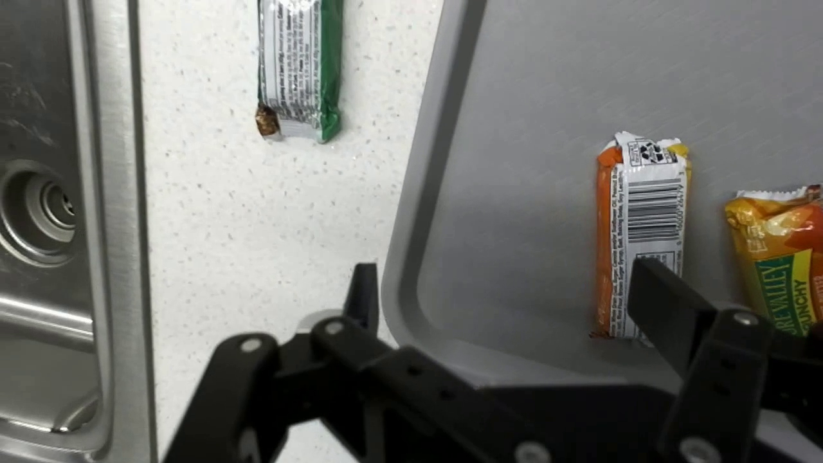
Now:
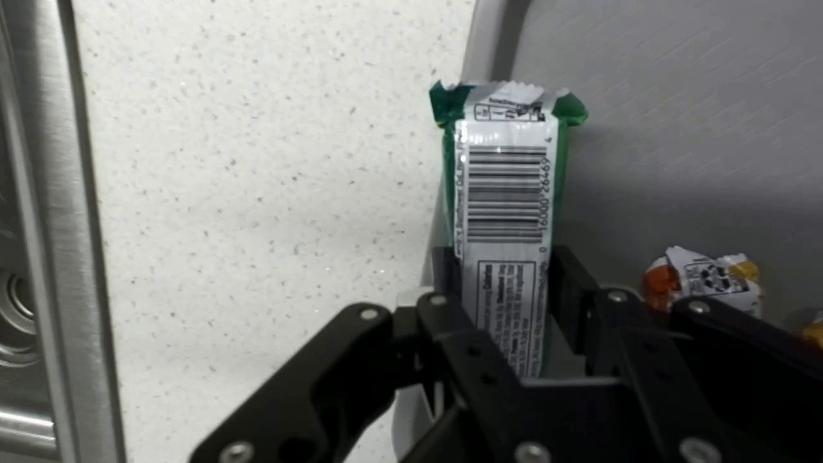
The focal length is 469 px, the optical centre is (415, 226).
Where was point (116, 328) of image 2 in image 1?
[149, 197]
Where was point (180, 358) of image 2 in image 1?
[203, 226]
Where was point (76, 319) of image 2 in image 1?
[116, 186]
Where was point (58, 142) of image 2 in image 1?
[112, 25]
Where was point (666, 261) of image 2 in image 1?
[615, 145]
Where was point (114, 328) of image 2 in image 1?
[147, 197]
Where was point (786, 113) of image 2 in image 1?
[718, 18]
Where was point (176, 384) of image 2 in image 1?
[197, 250]
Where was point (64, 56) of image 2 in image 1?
out of view
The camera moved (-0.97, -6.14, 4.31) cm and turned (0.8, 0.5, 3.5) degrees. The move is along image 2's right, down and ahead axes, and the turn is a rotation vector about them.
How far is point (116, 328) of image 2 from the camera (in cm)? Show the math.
Same point in image 1: (149, 197)
Lens distortion: small
Corrected for the turn = (149, 197) rotated by (-0.8, -0.5, -3.5) degrees = (143, 220)
Parallax in y = 220 - 328 = -108 px
Pixels from centre = 220 - 226 = -6 px
Depth = (focal length * move down - pixels from centre * move ahead) / parallax = (469 * (-6.14) - (-6) * 4.31) / (-108) = (-2879.66 - (-25.86)) / (-108) = -2853.8 / (-108) = 26.4 cm
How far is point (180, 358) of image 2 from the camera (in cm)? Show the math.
Same point in image 1: (203, 226)
Lens distortion: small
Corrected for the turn = (203, 226) rotated by (-0.8, -0.5, -3.5) degrees = (199, 246)
Parallax in y = 246 - 358 = -112 px
Pixels from centre = 246 - 226 = 20 px
Depth = (focal length * move down - pixels from centre * move ahead) / parallax = (469 * (-6.14) - 20 * 4.31) / (-112) = (-2879.66 - 86.2) / (-112) = -2965.86 / (-112) = 26.5 cm
